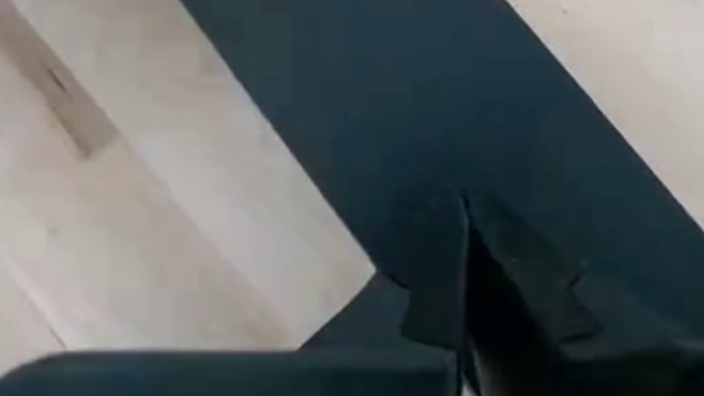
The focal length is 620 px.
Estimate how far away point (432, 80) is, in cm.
11.0
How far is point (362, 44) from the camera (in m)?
0.111
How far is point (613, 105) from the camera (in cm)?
15.8
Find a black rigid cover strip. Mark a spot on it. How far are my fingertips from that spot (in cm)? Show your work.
Where the fingertips would meet: at (468, 222), depth ≈ 10.9 cm
Black rigid cover strip: at (413, 92), depth ≈ 10.9 cm
Forward = object depth - fingertip depth = 10.9 - 10.9 = 0.0 cm
Right of the fingertips ≈ -1.0 cm
Down from the fingertips ≈ -2.3 cm
Distance = sqrt(forward^2 + right^2 + down^2) = sqrt(0.0^2 + (-1.0)^2 + (-2.3)^2) = 2.5 cm
